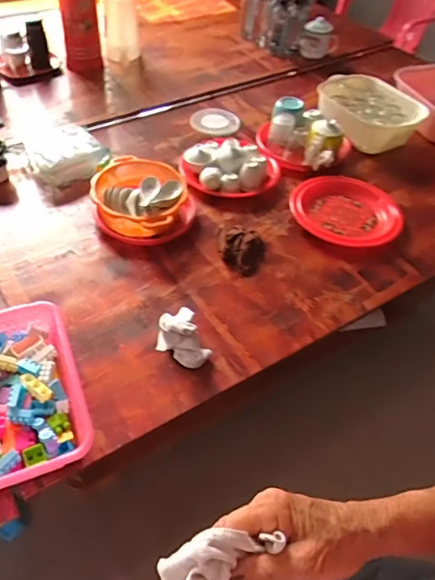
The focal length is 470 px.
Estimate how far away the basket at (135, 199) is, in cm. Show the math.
Edges: (91, 198), (189, 198)
Physical size: about 22.9 cm
Apparent size = 189 - 91 = 98 px
Depth = focal length * physical size / apparent size = 470 * 22.9 / 98 = 109.8 cm
